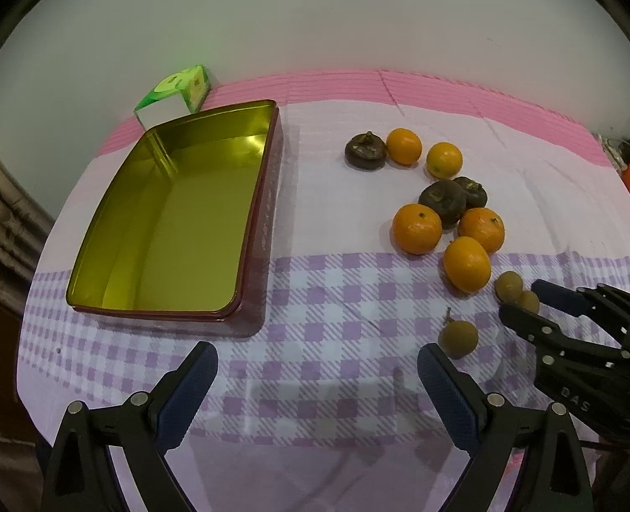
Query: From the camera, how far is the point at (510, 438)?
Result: 42 mm
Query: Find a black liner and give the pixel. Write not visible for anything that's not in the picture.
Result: not visible
